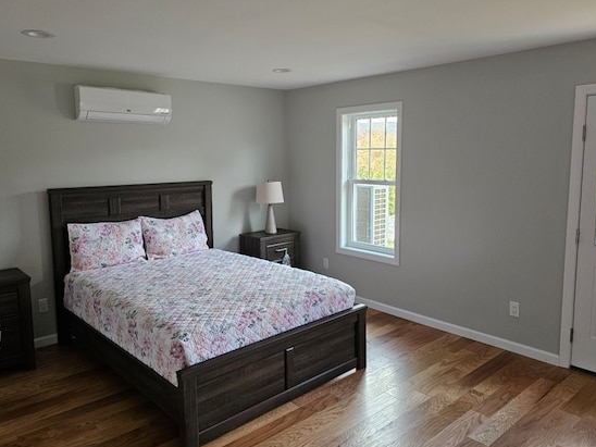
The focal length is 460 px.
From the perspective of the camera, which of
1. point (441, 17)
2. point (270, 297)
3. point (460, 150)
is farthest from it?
point (460, 150)

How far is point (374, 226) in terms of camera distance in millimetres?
4799

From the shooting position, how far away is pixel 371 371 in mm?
3382

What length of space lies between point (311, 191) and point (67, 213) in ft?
8.22

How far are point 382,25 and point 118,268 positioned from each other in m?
2.71

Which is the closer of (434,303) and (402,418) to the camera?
(402,418)

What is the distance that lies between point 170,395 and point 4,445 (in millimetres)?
944

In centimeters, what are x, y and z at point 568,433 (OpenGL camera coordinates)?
(152, -118, -263)

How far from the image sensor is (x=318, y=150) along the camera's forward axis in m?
5.07

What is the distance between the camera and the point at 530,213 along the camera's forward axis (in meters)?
3.46

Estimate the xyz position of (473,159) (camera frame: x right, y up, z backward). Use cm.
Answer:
(142, 52, -376)

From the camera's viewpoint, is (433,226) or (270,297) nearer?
(270,297)

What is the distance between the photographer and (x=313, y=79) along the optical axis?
4599 mm

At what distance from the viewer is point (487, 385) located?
3157 millimetres

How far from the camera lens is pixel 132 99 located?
3.98 m

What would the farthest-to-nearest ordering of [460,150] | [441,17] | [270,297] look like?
[460,150], [270,297], [441,17]

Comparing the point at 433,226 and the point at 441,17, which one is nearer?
the point at 441,17

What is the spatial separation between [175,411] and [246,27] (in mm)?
2194

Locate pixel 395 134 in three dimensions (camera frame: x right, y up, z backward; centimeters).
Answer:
(93, 86, -445)

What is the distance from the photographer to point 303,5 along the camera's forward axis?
90.5 inches

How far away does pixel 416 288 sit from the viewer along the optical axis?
4.33m

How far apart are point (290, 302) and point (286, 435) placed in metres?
0.78

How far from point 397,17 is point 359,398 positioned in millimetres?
2310
